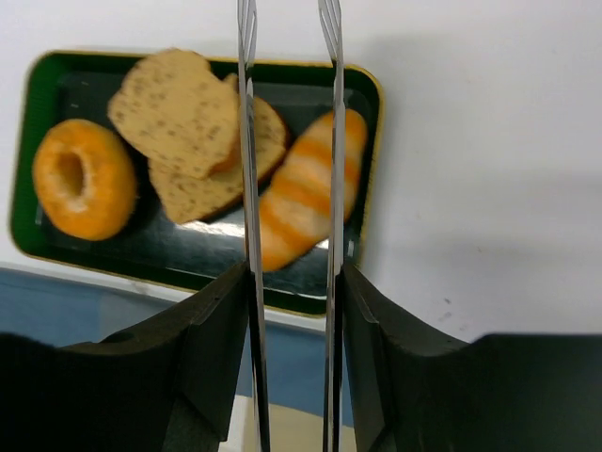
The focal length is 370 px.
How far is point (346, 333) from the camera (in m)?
0.120
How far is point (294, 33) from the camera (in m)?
0.291
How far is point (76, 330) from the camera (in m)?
0.319
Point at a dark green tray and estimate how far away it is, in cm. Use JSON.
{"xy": [70, 84], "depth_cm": 33.4}
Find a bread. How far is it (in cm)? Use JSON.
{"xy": [172, 108], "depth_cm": 25.7}
